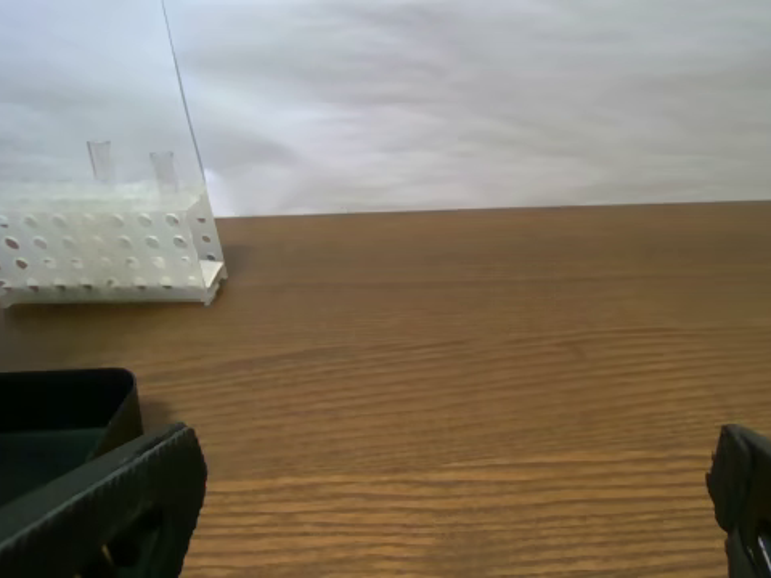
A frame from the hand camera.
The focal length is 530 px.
To be level with the white rack @ (97, 243), the gripper must still advance 28.7 cm.
The left/right gap between the gripper fingers and the white rack @ (97, 243) measures 31.1 cm left.
